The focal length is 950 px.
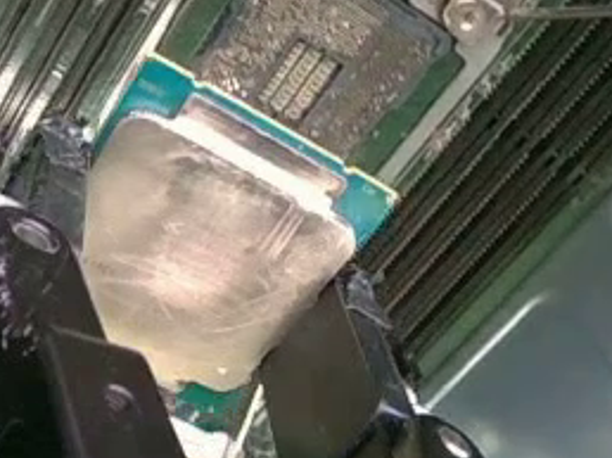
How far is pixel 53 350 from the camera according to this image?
0.085m

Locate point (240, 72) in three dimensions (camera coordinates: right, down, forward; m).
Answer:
(-0.016, -0.038, 0.234)

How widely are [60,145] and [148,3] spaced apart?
0.098m

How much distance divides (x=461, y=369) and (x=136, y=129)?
17.8 cm

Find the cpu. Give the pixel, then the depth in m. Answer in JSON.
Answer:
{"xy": [198, 247], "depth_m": 0.144}

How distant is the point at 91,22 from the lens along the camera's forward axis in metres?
0.224

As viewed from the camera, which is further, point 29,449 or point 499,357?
point 499,357

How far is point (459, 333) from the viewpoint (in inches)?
11.28

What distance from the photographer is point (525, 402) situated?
0.261m

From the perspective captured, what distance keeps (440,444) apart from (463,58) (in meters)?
0.143

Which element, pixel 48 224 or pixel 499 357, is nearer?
pixel 48 224

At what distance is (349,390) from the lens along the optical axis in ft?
0.443

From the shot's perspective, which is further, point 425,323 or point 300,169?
point 425,323

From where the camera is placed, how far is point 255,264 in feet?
0.483

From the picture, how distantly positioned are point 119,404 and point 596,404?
181mm

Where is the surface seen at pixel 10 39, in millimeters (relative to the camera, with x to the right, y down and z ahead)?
(-70, -46, 221)

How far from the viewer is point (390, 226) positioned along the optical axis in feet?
0.867

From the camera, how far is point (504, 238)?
27.2 cm
